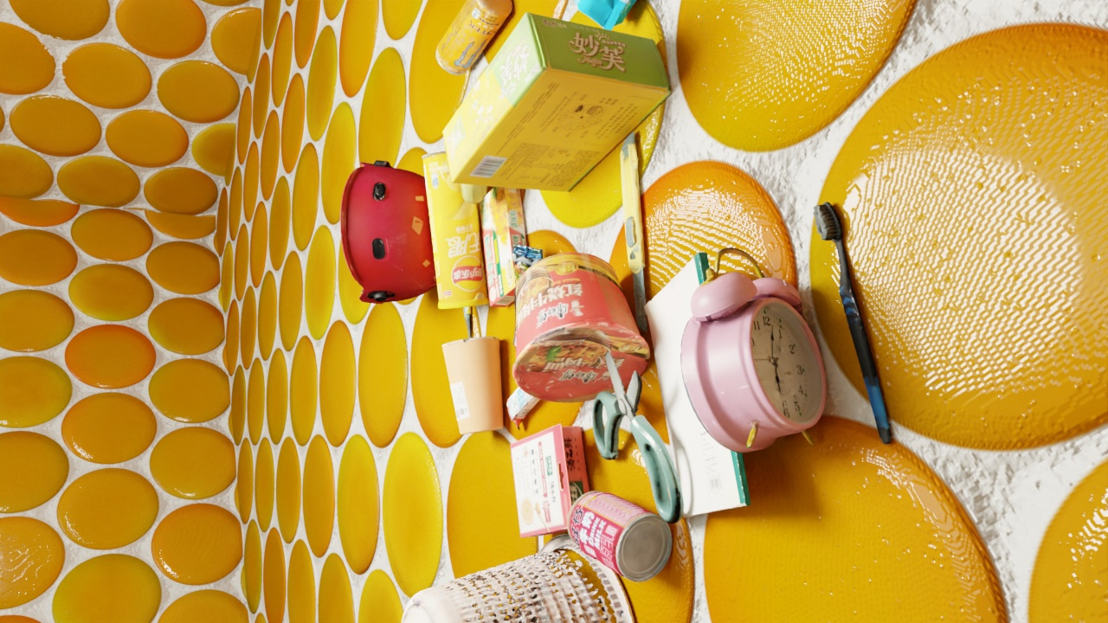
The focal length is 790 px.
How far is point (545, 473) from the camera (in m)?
0.885
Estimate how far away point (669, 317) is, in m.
0.694
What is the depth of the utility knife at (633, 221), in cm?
82.5
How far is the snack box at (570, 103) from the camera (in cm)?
84.0
